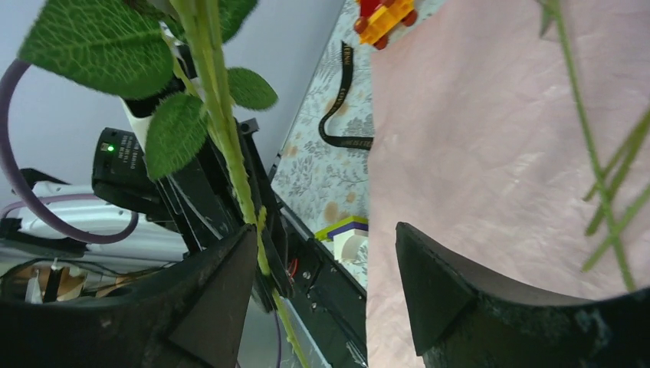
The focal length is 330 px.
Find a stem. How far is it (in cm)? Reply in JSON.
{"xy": [619, 252], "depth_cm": 26.8}
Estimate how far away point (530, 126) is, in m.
0.35
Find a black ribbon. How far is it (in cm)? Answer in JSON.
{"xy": [346, 142], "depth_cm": 59.5}
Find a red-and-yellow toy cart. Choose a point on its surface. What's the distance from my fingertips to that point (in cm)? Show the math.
Where the fingertips would meet: pixel (326, 228), depth ~ 14.9 cm
Red-and-yellow toy cart: pixel (373, 28), depth ~ 55.5 cm
Ahead = object depth - fingertip depth = 55.5 - 14.9 = 40.6 cm
Right of the fingertips ~ 7.7 cm
Down from the fingertips ~ -28.6 cm
Straight-line distance = sqrt(ahead**2 + right**2 + down**2) = sqrt(40.6**2 + 7.7**2 + (-28.6)**2) = 50.3 cm
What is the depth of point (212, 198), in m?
0.20
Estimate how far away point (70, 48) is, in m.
0.09
